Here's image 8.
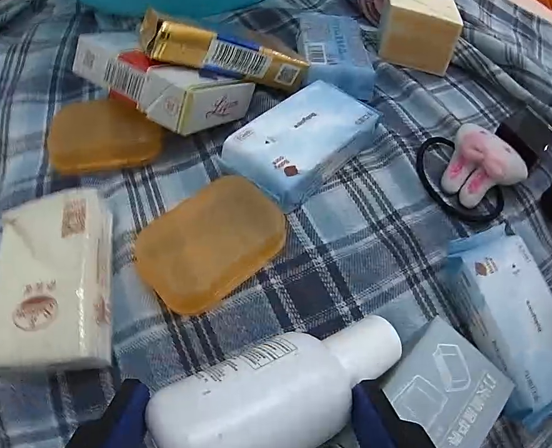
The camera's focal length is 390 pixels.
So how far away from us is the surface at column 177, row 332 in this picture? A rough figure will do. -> around 152mm
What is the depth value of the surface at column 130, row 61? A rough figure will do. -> around 173mm
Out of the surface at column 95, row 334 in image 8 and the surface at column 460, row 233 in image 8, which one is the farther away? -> the surface at column 460, row 233 in image 8
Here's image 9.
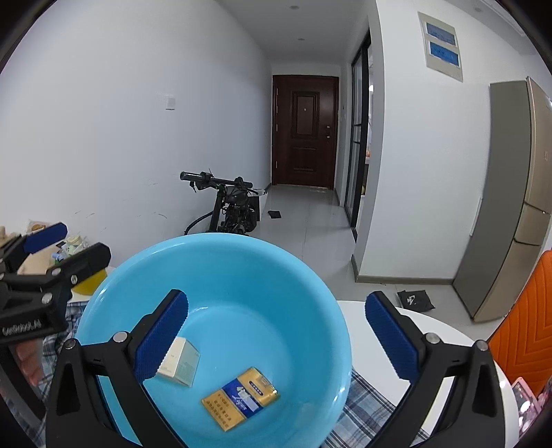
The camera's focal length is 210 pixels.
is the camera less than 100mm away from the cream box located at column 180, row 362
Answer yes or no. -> no
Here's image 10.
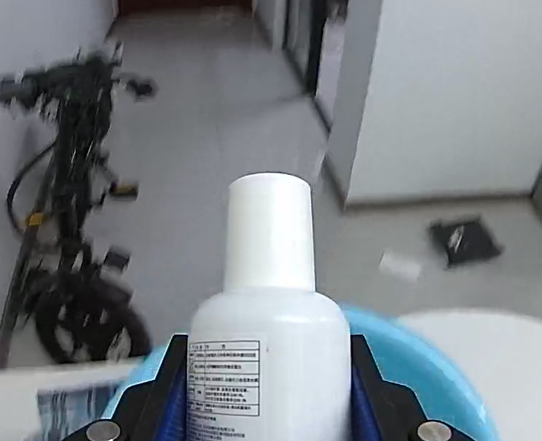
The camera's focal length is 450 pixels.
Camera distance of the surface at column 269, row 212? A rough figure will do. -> around 113mm
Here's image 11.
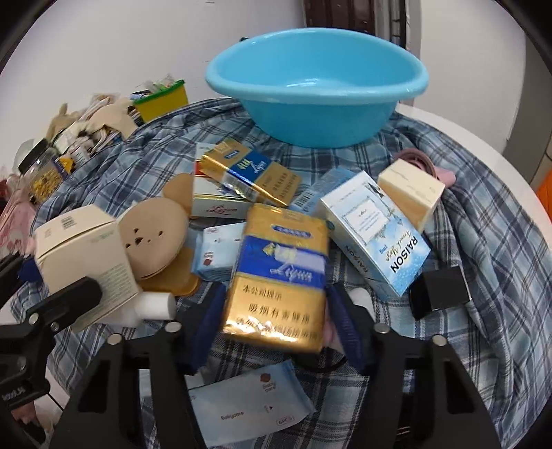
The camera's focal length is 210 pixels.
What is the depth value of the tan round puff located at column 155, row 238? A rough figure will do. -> around 154mm
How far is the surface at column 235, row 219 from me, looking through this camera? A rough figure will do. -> around 195mm
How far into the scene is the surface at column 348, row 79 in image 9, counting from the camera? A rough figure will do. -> around 2269mm
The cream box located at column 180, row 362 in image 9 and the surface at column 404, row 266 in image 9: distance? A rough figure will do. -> around 1632mm
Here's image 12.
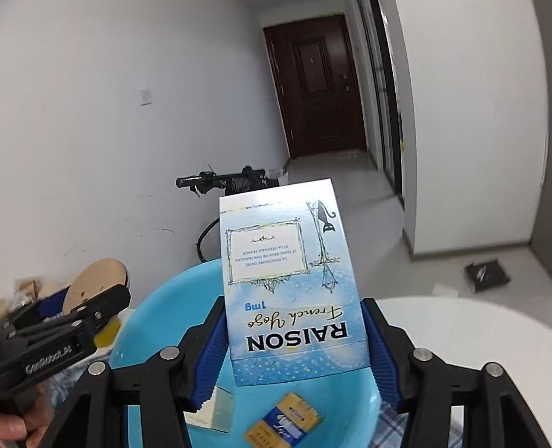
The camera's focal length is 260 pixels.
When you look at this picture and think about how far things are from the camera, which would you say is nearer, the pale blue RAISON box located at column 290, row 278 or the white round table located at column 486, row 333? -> the pale blue RAISON box
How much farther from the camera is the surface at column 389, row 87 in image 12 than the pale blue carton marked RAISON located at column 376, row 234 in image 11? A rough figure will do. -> 1737mm
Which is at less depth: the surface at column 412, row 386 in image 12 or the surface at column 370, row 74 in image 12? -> the surface at column 412, row 386 in image 12
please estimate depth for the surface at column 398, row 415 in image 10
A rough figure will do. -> around 81mm
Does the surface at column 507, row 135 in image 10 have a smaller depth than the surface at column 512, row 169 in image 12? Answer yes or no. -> no
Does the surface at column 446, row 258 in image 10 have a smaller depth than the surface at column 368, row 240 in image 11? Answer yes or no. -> no
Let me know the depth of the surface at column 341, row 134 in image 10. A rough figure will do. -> around 1825mm
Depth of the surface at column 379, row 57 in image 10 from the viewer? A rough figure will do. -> around 1421mm
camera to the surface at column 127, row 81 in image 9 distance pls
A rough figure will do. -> around 598mm
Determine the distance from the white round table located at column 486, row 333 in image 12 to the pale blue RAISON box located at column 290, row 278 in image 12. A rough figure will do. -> around 379mm
